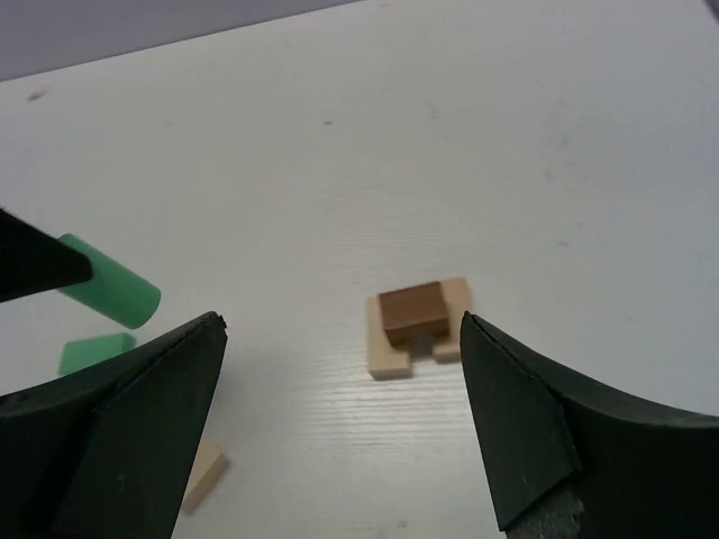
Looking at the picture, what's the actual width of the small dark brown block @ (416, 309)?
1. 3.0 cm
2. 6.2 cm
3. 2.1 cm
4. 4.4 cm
4. 4.4 cm
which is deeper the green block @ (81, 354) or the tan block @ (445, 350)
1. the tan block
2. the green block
2. the green block
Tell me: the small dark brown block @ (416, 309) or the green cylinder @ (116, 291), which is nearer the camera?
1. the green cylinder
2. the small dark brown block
1. the green cylinder
